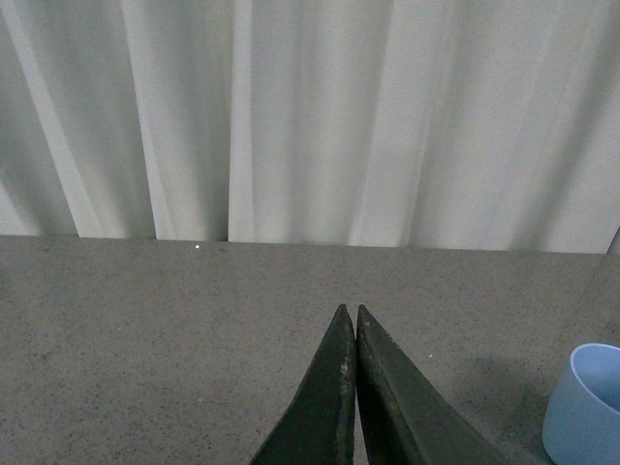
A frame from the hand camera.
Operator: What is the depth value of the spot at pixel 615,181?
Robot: around 591 mm
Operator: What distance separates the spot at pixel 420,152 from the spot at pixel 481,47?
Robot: around 154 mm
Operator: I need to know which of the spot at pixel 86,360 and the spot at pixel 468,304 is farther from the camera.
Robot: the spot at pixel 468,304
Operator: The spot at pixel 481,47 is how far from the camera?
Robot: around 489 mm
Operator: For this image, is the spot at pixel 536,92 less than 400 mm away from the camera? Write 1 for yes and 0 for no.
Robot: 0
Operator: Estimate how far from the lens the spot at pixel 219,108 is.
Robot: around 575 mm
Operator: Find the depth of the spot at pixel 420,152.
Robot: around 576 mm
